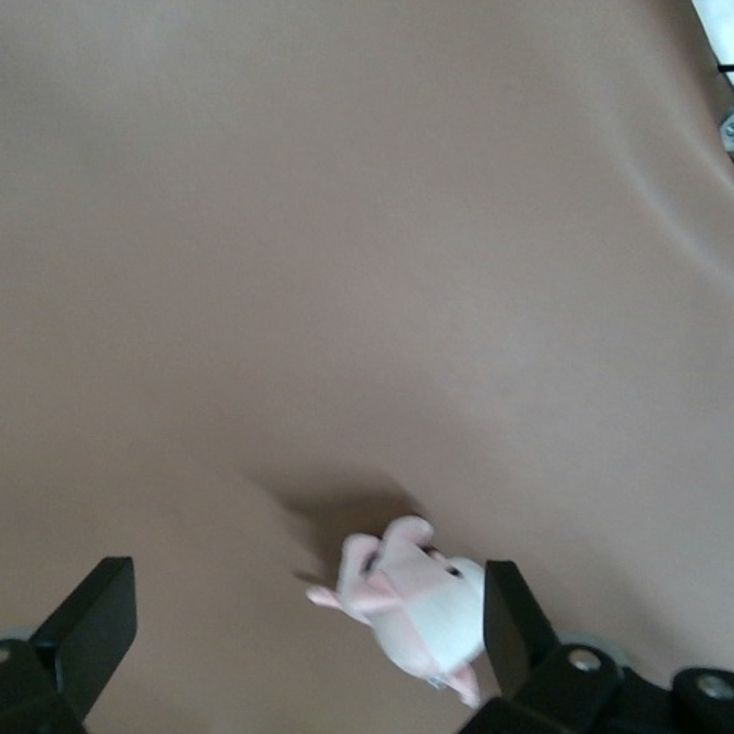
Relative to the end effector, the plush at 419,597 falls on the right.
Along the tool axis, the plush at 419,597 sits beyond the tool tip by 333 mm.
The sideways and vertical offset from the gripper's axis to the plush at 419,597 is 72 mm right and 160 mm down.
